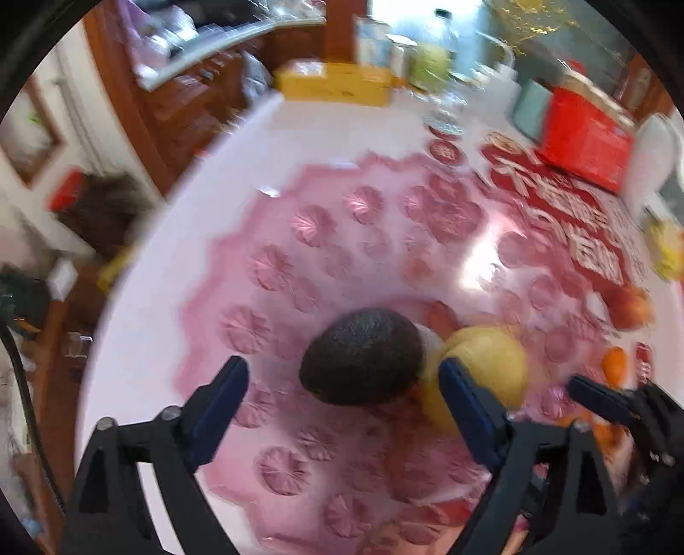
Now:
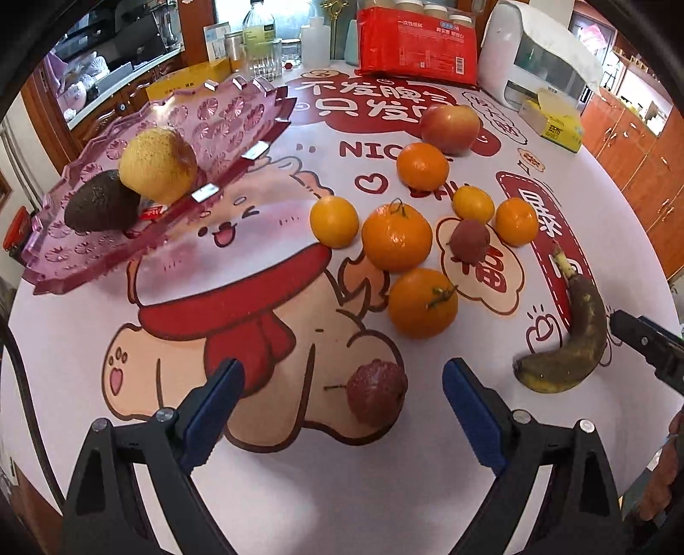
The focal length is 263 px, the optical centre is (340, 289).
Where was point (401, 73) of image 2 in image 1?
[575, 173]
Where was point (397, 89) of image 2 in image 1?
[577, 200]
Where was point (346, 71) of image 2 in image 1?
[526, 149]
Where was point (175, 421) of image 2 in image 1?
on the gripper
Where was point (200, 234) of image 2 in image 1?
hidden
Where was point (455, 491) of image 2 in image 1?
out of view
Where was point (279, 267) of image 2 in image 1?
hidden
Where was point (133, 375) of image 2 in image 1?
out of view
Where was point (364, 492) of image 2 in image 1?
out of view
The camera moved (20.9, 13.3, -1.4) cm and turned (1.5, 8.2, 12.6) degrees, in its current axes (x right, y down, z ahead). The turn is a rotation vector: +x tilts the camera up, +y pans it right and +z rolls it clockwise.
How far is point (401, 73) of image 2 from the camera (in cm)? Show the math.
In image 1: (575, 173)
Lens distortion: too large to triangulate
Depth ≈ 37.2 cm
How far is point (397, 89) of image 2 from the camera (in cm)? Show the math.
In image 1: (577, 200)
Lens distortion: too large to triangulate
Depth ≈ 35.4 cm
